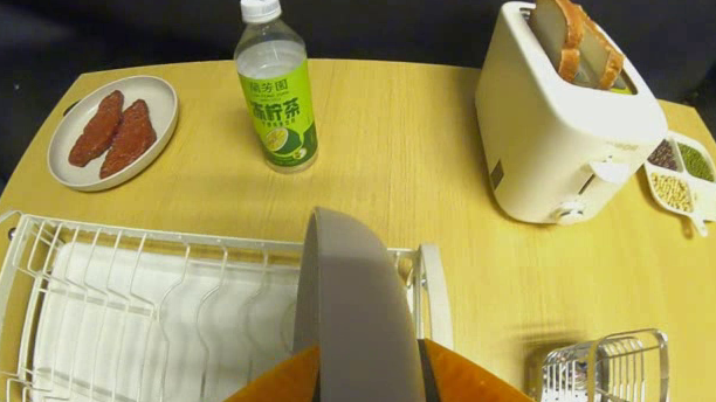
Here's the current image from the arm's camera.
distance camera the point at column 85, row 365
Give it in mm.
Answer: 259
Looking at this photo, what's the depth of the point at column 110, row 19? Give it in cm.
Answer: 44.0
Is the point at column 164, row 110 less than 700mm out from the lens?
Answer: Yep.
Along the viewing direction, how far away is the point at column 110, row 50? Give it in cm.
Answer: 50.0
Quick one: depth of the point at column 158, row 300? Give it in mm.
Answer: 304
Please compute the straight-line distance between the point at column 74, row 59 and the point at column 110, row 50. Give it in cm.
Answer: 8.9
